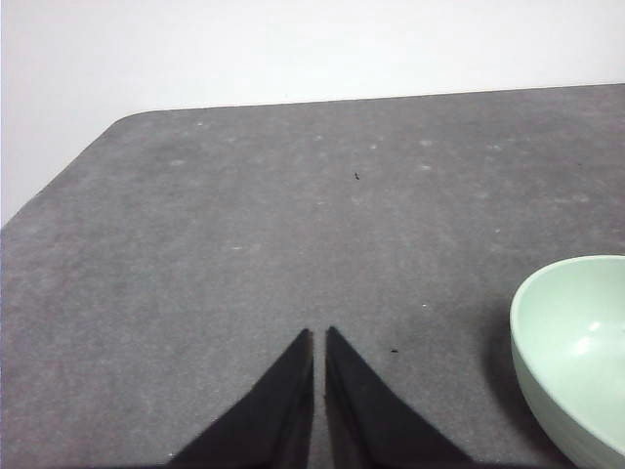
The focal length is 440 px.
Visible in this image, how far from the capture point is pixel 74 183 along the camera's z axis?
1.629ft

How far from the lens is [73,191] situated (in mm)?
477

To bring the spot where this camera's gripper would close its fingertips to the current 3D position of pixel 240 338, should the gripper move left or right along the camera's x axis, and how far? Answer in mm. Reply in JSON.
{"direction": "left", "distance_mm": 52}

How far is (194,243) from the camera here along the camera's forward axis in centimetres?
38.2

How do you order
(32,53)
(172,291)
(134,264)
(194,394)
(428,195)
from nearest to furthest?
(194,394) < (172,291) < (134,264) < (428,195) < (32,53)

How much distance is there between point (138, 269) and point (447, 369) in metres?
0.24

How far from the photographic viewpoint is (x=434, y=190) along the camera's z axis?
1.448ft

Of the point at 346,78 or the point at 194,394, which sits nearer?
the point at 194,394

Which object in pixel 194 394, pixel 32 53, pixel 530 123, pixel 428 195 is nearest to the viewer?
pixel 194 394

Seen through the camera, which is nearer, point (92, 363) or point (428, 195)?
point (92, 363)

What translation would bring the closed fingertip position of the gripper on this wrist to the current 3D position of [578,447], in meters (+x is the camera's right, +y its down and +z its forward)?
(0.103, 0.055, 0.055)

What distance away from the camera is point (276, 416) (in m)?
0.08

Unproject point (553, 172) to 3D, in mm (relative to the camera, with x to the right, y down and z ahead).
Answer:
(240, -65, 460)

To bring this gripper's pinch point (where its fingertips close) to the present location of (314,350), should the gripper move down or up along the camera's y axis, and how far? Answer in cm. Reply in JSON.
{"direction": "down", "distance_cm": 4.2}

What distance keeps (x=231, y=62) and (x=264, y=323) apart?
506 millimetres

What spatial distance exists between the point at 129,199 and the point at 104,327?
0.631ft

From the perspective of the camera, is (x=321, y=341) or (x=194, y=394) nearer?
(x=194, y=394)

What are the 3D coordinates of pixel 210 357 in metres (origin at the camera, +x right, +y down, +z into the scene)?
(-0.068, 0.075, 0.274)

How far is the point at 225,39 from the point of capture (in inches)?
25.83

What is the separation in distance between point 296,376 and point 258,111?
2.088 feet

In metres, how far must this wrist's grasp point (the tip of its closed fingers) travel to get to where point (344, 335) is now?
0.16

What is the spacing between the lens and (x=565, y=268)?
0.807ft

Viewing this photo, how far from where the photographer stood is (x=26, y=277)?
352mm

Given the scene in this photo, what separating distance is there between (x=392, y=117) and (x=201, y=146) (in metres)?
0.27

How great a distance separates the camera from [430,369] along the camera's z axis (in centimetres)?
25.7

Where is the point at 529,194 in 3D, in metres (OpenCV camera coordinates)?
(0.200, -0.038, 0.424)

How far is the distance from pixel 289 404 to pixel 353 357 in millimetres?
24
